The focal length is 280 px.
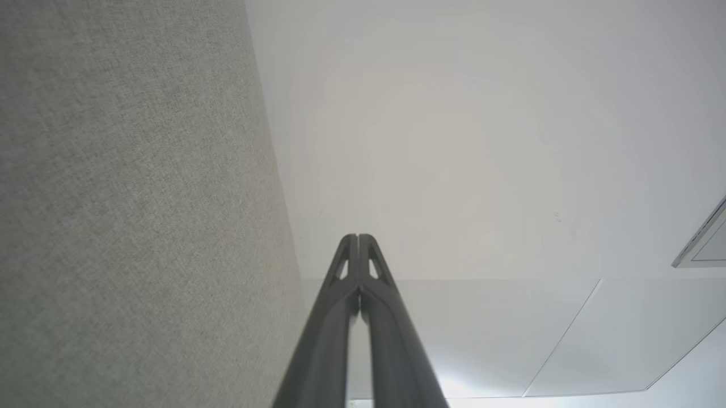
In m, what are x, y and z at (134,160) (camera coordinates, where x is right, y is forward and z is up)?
(-0.129, 0.153, 0.032)

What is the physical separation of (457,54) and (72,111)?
0.409 metres

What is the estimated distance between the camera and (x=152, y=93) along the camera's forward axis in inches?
6.55

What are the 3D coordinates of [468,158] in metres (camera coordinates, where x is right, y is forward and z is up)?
(0.172, 0.450, 0.095)

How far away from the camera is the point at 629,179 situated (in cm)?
46.2

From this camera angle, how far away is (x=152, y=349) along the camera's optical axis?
16.4 cm

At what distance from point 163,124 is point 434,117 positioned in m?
0.352

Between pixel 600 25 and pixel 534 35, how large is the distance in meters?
0.089

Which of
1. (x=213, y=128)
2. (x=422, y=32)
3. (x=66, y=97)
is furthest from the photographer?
(x=422, y=32)

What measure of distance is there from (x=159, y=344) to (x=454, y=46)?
1.484 ft

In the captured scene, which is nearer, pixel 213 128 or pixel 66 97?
pixel 66 97

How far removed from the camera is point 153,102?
168 millimetres

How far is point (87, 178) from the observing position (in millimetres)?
126

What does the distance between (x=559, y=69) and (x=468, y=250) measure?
1.069 ft

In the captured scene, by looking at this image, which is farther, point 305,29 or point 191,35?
point 305,29

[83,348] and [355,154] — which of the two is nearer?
[83,348]

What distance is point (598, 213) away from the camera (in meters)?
0.499

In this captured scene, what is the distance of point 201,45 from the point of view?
0.226 metres

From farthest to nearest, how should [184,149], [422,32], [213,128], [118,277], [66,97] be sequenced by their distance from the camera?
[422,32] > [213,128] > [184,149] > [118,277] > [66,97]

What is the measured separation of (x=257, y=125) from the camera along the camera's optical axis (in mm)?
364

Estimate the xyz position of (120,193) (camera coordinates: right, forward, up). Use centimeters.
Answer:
(-12.9, 14.4, 1.2)

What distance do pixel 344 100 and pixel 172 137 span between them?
281 mm

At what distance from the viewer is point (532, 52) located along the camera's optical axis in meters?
0.376
